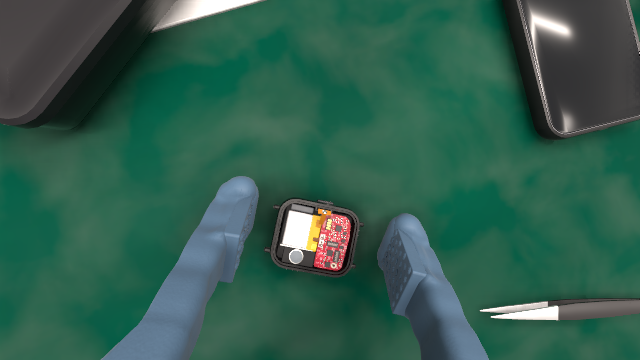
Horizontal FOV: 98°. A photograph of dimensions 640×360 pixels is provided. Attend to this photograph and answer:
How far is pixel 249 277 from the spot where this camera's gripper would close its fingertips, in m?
0.050

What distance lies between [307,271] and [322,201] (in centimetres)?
3.6

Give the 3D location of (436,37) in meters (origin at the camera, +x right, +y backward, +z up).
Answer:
(0.070, -0.167, 0.085)

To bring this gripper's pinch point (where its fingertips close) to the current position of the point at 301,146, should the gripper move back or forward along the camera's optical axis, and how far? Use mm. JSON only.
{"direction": "forward", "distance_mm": 20}

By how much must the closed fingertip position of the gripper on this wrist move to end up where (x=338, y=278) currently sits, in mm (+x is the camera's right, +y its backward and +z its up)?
(10, -19, -33)

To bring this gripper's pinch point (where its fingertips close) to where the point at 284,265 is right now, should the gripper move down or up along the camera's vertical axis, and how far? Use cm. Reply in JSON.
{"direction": "down", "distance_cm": 2.2}

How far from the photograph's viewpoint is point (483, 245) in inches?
6.44

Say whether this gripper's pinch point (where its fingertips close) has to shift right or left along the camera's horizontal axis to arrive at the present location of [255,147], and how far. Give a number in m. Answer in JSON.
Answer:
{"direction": "left", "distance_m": 0.035}

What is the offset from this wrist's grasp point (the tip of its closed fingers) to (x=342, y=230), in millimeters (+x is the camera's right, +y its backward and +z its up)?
(11, -13, -6)

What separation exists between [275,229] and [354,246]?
41 millimetres

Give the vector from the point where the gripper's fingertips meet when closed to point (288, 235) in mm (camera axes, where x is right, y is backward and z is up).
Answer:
(-17, -8, -8)

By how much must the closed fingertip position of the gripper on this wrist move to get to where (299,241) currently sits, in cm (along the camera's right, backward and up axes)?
(-1.1, -0.9, -1.1)

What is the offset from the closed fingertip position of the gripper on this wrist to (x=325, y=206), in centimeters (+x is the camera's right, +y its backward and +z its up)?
(0.2, -0.9, 0.7)

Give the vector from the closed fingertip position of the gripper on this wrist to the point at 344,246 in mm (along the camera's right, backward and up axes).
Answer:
(12, -12, -14)

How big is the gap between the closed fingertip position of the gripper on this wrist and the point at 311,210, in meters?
0.012

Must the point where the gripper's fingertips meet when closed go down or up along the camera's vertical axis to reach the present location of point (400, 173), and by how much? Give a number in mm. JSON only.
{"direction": "up", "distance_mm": 25}

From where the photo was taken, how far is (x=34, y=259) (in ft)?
0.446

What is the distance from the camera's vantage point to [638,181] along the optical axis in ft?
0.585

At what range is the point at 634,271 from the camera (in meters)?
0.175
